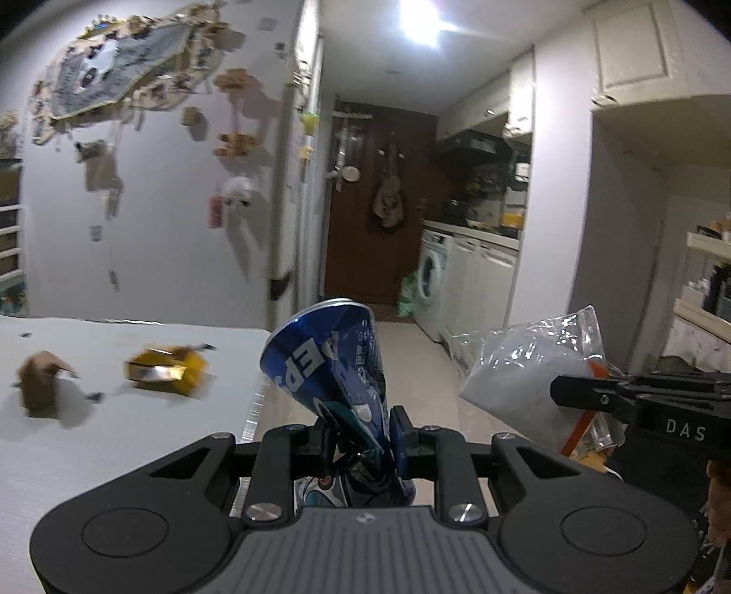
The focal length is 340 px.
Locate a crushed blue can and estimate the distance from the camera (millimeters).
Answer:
[326, 360], 111 millimeters

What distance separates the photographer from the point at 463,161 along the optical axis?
2731 mm

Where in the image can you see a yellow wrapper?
[167,370]

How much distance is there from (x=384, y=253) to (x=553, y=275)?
2076 millimetres

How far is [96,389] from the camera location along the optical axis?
32.6 centimetres

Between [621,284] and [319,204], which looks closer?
[621,284]

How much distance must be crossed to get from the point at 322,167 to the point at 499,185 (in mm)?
1451

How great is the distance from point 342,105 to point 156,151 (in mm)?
2256

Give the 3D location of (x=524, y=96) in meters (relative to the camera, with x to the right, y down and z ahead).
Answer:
(0.807, -1.199, 1.273)

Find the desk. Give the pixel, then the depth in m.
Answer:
(137,439), 0.269 m

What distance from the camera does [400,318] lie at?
3.090m

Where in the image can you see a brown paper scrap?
[42, 382]

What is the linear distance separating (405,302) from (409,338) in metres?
0.559

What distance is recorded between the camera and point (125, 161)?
2.705 feet

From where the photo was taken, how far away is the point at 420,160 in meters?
2.869

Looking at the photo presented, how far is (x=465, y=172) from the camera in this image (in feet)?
9.594

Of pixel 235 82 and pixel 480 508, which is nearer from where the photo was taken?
pixel 480 508

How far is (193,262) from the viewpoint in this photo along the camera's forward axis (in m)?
0.989

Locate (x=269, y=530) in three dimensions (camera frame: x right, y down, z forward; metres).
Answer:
(-0.018, 0.038, 0.056)

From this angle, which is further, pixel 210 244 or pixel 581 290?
pixel 581 290

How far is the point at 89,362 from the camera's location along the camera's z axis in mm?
382
